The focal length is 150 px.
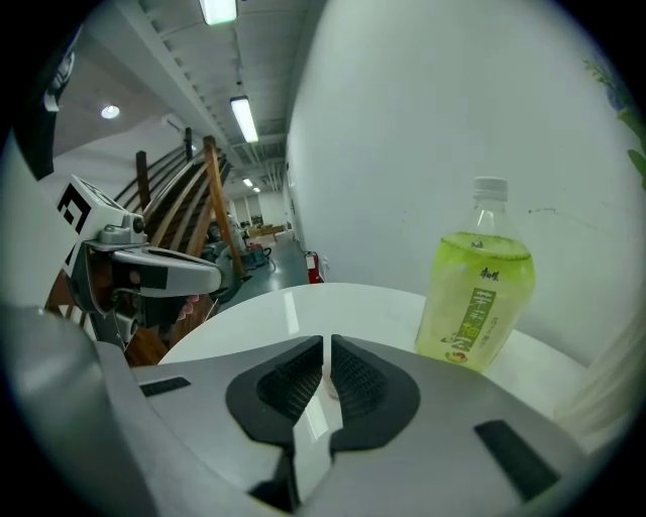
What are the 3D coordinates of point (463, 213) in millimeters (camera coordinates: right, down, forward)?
(267, -96, 239)

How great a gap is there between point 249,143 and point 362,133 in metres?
3.240

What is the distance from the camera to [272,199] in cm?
394.0

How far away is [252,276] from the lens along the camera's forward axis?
2.579 metres

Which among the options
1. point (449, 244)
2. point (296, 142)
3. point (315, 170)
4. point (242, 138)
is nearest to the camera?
point (449, 244)

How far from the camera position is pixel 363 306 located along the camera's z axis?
0.935 ft

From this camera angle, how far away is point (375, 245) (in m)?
0.591

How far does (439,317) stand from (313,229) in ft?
5.632

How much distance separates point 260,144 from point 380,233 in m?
3.588

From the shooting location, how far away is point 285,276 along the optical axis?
7.914 ft

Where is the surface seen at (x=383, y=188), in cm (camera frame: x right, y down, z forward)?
(17.9, -24.3, 46.4)

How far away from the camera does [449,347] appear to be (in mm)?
122

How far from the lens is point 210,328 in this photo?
0.869ft

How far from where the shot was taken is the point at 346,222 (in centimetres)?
81.7

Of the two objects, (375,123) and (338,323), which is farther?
(375,123)

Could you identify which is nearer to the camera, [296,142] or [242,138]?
[296,142]

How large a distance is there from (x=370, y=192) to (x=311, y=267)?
132.8cm
